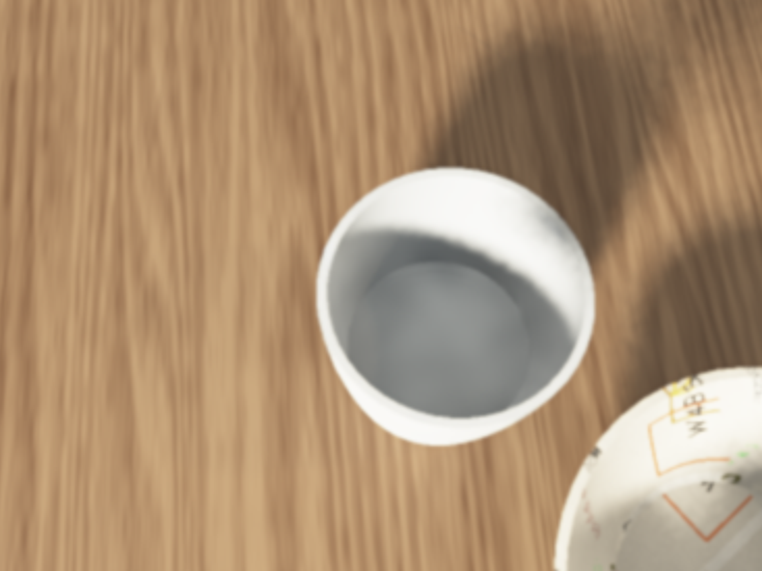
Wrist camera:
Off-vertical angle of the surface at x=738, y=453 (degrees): 35 deg
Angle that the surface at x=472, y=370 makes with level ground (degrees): 0 deg
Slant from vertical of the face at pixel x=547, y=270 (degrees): 5 deg
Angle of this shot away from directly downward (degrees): 22 deg
